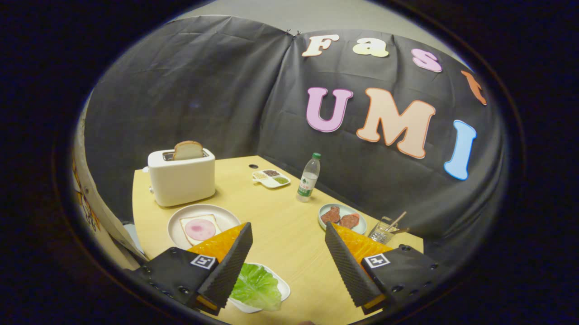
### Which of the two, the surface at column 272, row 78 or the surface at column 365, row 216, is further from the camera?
the surface at column 272, row 78

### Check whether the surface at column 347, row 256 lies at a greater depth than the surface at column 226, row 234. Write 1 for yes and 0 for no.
0

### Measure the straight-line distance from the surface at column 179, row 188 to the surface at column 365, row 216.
719 mm

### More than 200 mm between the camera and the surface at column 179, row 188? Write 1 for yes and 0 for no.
1

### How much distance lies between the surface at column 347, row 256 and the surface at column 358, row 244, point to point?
18 mm

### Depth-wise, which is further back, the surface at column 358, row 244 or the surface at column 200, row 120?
the surface at column 200, row 120

